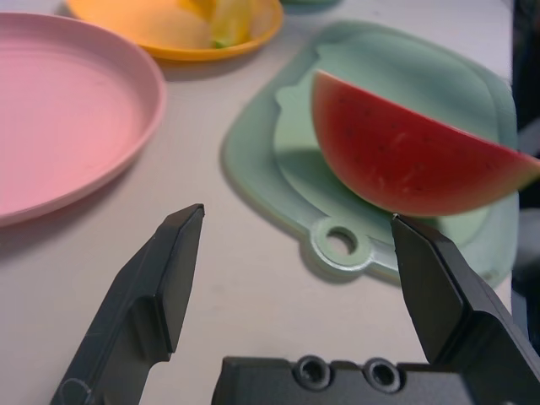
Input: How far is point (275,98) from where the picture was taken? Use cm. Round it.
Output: 26cm
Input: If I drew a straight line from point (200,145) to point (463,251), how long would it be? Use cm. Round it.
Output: 18cm
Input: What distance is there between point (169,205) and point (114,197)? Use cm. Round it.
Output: 3cm
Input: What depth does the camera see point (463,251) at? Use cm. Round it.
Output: 20cm
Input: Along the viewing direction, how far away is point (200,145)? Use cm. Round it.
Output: 22cm
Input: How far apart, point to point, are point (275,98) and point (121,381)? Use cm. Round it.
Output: 23cm
